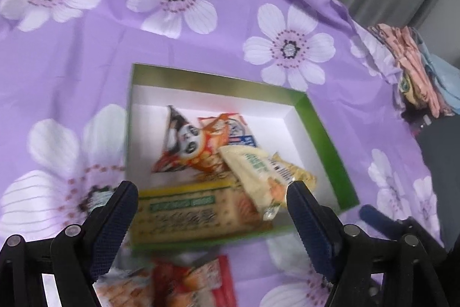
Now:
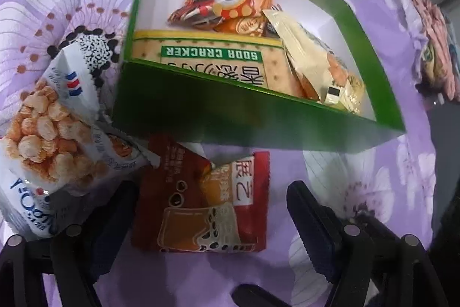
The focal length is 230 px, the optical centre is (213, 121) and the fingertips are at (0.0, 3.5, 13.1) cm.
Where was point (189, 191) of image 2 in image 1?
[178, 285]
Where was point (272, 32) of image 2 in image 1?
[227, 166]
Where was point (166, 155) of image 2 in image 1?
[162, 269]
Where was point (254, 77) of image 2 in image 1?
[210, 216]
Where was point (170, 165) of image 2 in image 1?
[165, 275]
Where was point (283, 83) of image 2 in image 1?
[230, 214]
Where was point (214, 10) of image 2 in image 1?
[181, 162]
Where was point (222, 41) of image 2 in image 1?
[188, 193]
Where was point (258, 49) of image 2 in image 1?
[212, 193]
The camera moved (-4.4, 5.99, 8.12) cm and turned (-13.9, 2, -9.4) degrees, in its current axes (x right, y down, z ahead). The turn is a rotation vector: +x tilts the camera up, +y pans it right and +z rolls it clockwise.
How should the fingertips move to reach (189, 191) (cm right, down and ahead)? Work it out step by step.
Match in image 1: (178, 285)
Lens distortion: too large to triangulate
Depth ≈ 11.0 cm
Right of the camera = (x - centre x) · depth / focal length = (189 - 213) · 11.0 / 230 = -1.1 cm
Down from the camera = (y - centre y) · depth / focal length = (191 - 121) · 11.0 / 230 = 3.3 cm
From the fingertips = (right, down, depth) - fingertips = (-1.1, 3.3, 11.0) - (0.0, 3.5, 13.1) = (-1.1, -0.2, -2.1) cm
Between the fingers? yes
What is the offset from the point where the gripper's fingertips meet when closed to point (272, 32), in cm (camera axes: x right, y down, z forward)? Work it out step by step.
Match in image 1: (227, 166)
Lens distortion: too large to triangulate
Depth ≈ 17.7 cm
Right of the camera ≈ 4.9 cm
Down from the camera ≈ -7.4 cm
From the fingertips = (right, down, depth) - fingertips = (4.9, -7.4, 17.7) - (0.0, 3.5, 13.1) = (4.9, -10.9, 4.6) cm
Between the fingers? no
